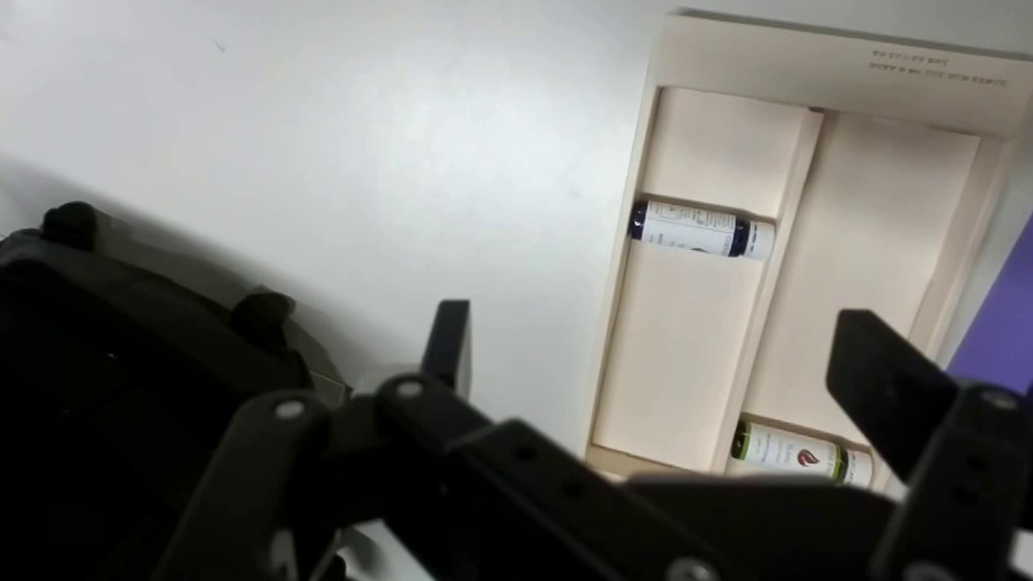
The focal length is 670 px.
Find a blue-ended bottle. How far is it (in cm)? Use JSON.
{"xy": [690, 228], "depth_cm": 38.3}
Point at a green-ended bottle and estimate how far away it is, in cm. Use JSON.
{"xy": [805, 454], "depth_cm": 40.7}
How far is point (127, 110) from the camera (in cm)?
47.2
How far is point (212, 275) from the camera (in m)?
0.50
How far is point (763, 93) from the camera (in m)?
0.35
